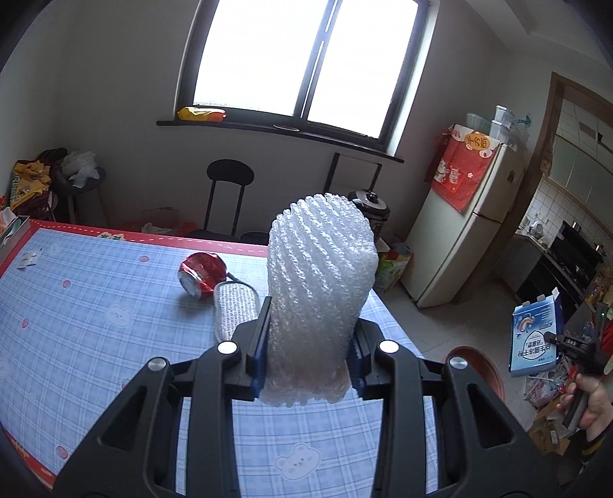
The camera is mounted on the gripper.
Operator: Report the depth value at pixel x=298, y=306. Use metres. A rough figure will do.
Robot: ~0.09 metres
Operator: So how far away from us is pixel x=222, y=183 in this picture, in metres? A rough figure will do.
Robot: ~1.23 metres
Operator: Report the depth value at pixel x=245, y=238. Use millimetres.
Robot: ~1400 millimetres
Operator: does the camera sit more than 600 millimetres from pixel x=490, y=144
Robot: yes
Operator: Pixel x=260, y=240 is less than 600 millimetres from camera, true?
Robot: no
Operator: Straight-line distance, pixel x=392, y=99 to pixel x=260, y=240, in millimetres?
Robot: ~1348 millimetres
